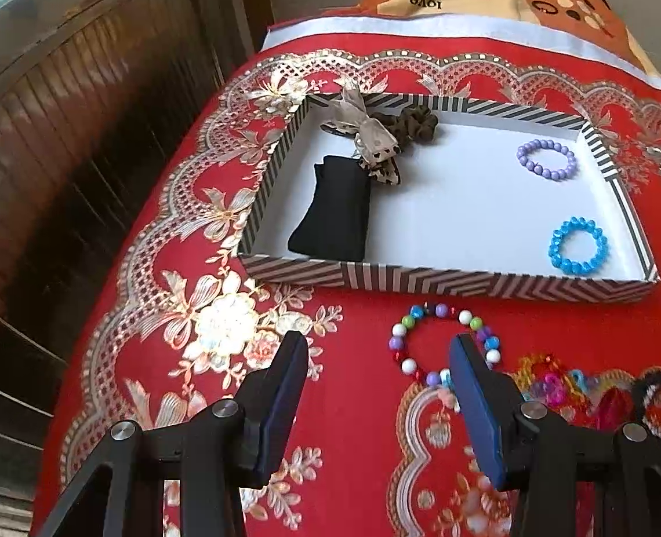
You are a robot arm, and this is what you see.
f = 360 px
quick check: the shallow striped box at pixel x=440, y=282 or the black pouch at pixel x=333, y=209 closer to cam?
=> shallow striped box
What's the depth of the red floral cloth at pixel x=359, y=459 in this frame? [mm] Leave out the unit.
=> 200
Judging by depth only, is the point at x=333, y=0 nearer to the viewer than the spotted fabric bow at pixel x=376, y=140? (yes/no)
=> no
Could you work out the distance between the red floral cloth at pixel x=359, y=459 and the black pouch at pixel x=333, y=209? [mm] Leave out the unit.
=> 177
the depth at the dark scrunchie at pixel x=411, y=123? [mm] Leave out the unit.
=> 335
